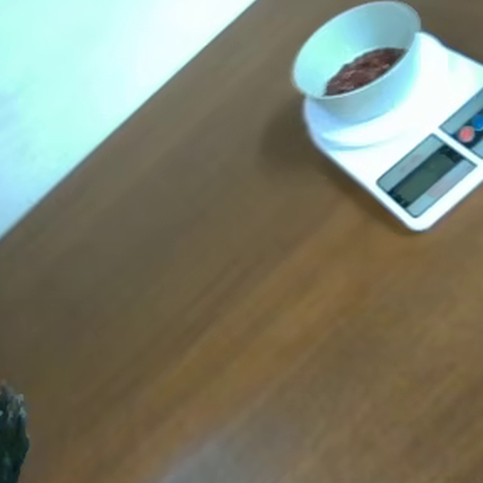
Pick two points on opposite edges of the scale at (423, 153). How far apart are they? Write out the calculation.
Real span ≈ 15.4 cm
Opposite edges: (353, 177), (480, 64)
Span in pixels = √((480 - 353)² + (177 - 64)²) = 170 px
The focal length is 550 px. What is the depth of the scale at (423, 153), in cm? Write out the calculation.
Depth = focal length · real span / span in pixels = 550 · 15.4 / 170 = 49.8 cm
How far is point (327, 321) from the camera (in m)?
0.45
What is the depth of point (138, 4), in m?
0.74
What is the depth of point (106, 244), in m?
0.66
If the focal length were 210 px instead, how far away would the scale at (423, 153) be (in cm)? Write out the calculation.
Depth = focal length · real span / span in pixels = 210 · 15.4 / 170 = 19.0 cm
